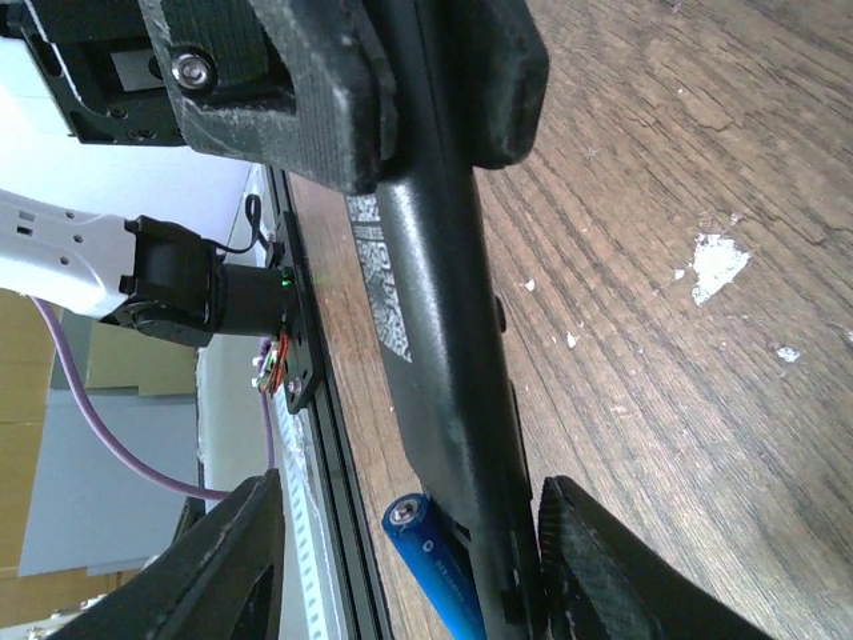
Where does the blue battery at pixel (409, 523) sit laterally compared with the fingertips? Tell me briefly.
0.4 cm left to line up with the blue battery.
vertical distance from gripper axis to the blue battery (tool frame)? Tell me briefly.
About 0.4 cm down.
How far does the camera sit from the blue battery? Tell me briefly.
The depth is 9.7 cm.
